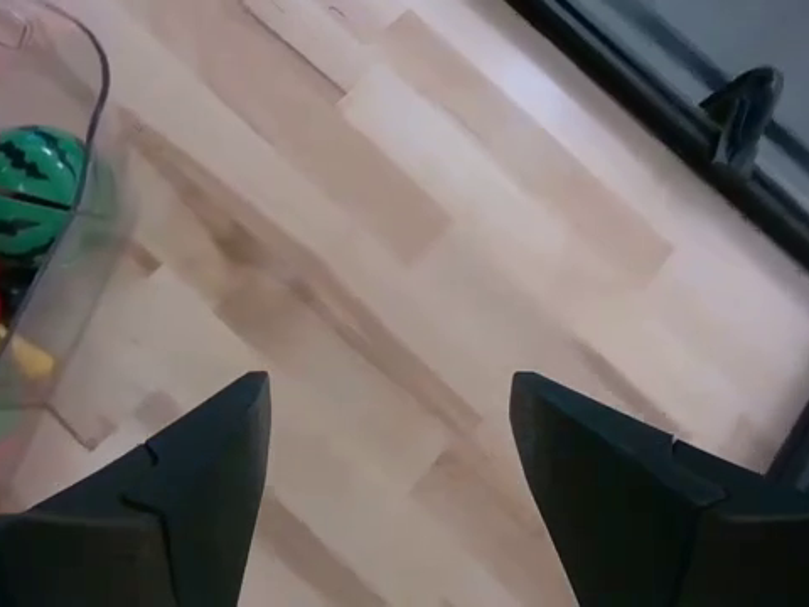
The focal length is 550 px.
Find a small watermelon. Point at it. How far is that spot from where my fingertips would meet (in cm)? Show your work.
Where the fingertips would meet: pixel (407, 393), depth ≈ 10.9 cm
Small watermelon: pixel (27, 162), depth ≈ 22.2 cm
Forward = object depth - fingertip depth = 22.2 - 10.9 = 11.3 cm
Right of the fingertips ≈ -14.3 cm
Down from the fingertips ≈ -7.4 cm
Straight-line distance = √(forward² + right² + down²) = √(11.3² + (-14.3)² + (-7.4)²) = 19.7 cm
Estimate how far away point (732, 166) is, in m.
0.322
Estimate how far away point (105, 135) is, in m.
0.293
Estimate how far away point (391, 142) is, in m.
0.319
